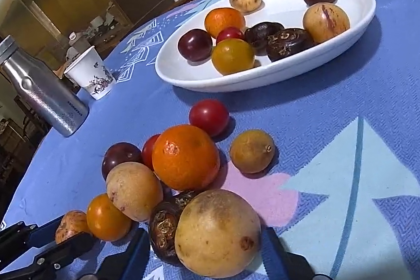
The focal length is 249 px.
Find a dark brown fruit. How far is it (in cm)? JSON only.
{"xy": [164, 228], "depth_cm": 14.9}
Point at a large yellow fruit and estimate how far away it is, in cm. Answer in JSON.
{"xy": [218, 233], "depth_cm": 10.9}
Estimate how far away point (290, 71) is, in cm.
16.1
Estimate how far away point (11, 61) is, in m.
0.281
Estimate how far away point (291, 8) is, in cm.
26.1
